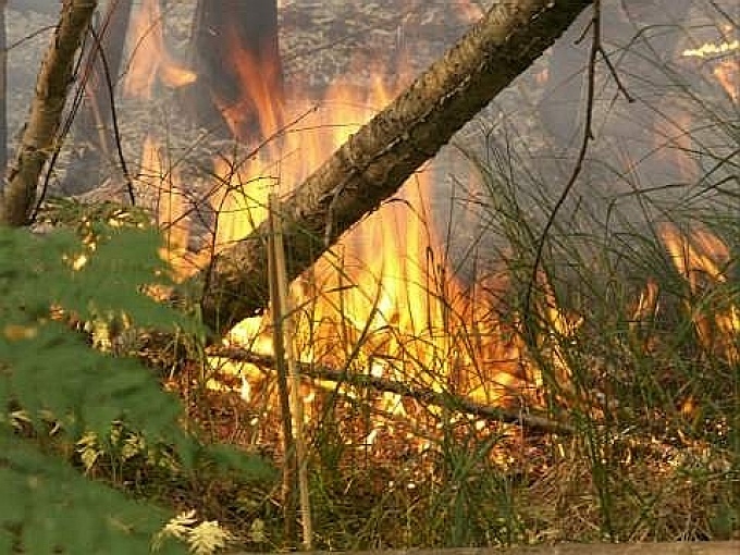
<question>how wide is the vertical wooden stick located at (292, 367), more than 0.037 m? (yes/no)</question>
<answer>no</answer>
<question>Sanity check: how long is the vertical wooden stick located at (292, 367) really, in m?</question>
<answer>0.87 m</answer>
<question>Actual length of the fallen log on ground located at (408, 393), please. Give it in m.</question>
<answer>1.01 m</answer>
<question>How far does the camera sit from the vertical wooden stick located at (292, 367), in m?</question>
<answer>4.47 m</answer>
